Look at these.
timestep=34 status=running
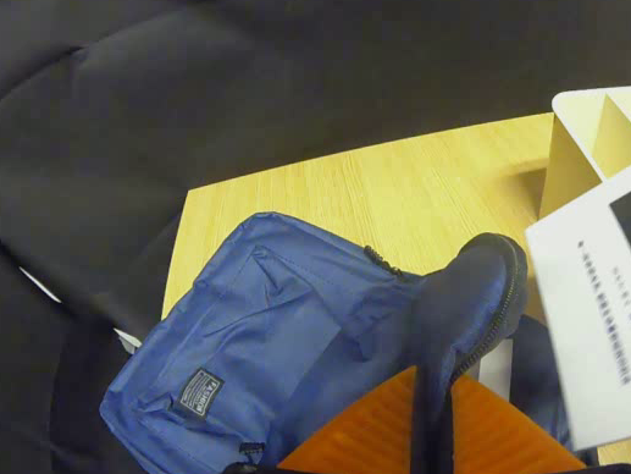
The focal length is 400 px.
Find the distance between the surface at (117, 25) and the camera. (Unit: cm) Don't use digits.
Forty centimetres
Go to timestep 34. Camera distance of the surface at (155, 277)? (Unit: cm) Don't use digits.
Seventy-three centimetres
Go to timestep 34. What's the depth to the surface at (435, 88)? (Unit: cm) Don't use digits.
Fifty-four centimetres
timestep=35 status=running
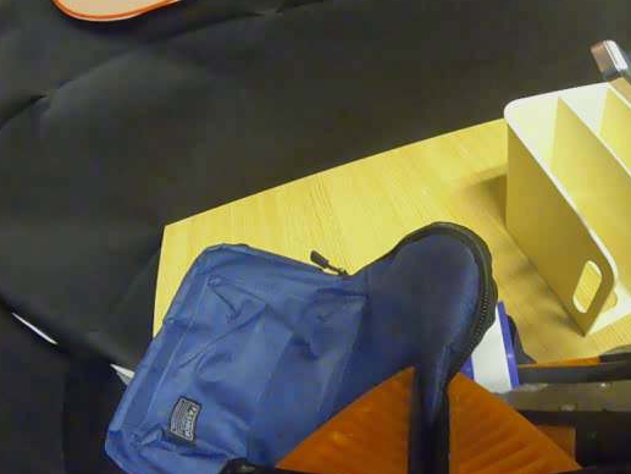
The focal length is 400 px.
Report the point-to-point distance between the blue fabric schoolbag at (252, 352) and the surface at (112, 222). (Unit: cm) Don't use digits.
Forty-three centimetres
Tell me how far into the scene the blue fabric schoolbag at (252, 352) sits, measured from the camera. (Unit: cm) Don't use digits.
Thirty-five centimetres
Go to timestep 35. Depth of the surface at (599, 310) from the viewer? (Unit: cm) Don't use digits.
Thirty centimetres
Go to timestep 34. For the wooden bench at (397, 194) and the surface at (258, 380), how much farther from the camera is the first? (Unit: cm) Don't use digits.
Twenty-five centimetres
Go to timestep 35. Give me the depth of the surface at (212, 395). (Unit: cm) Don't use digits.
Thirty-two centimetres
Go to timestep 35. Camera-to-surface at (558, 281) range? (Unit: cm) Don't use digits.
Thirty-seven centimetres
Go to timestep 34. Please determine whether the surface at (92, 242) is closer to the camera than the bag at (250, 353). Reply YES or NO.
NO
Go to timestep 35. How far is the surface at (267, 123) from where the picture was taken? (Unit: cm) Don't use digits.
Fifty-seven centimetres
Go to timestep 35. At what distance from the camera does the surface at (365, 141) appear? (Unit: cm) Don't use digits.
Sixty-two centimetres
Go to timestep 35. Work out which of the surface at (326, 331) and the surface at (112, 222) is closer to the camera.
The surface at (326, 331)
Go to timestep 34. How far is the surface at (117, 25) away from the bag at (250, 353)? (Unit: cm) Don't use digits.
Forty-eight centimetres
